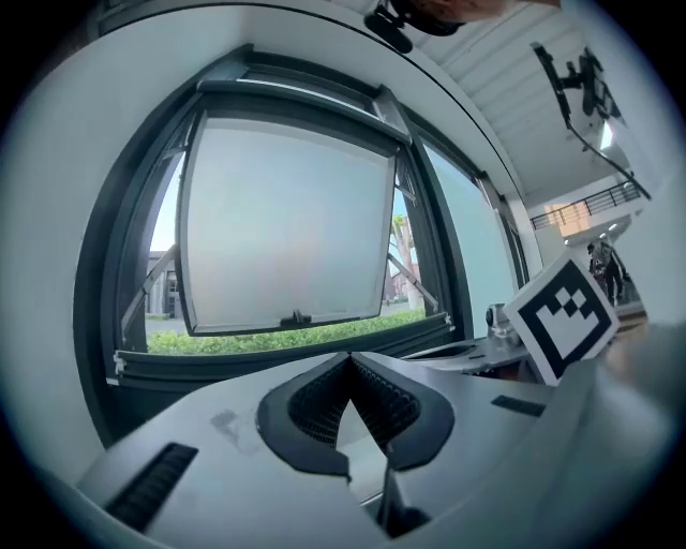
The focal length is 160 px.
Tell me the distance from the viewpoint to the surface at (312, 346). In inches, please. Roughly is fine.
Maybe 11 inches.
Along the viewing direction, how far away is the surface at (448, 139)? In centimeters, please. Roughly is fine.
It's 114 centimeters away.
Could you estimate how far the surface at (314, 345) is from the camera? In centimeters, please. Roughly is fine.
It's roughly 28 centimeters from the lens.
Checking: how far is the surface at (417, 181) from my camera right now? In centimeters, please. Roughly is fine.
54 centimeters or so.
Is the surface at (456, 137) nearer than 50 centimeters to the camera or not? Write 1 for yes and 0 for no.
0
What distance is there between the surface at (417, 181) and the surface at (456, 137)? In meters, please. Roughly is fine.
The distance is about 1.36 meters.
